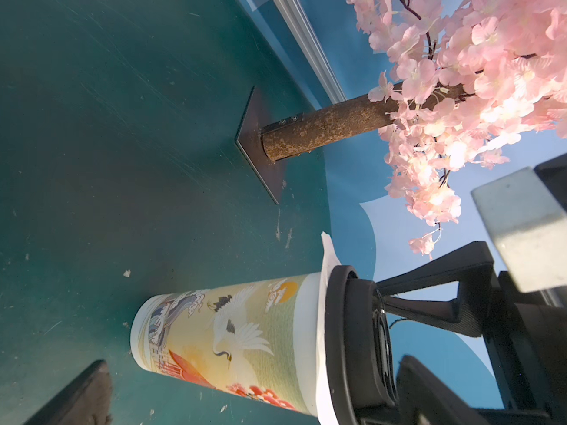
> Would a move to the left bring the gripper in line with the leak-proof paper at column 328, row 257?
No
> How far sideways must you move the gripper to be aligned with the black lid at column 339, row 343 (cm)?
4.2 centimeters right
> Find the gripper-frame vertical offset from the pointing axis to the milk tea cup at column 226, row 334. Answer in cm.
7.3 centimeters down
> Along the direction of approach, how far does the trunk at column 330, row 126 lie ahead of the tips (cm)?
35.7 centimeters
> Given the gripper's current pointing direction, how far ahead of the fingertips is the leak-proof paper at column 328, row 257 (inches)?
3.2 inches
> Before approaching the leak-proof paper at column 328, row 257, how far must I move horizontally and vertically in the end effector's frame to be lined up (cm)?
4.5 centimeters right, 3.1 centimeters down
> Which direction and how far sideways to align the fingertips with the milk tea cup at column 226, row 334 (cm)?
1.9 centimeters left
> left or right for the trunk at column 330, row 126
Right
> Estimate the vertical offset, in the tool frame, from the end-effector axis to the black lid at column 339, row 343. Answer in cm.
4.3 centimeters down
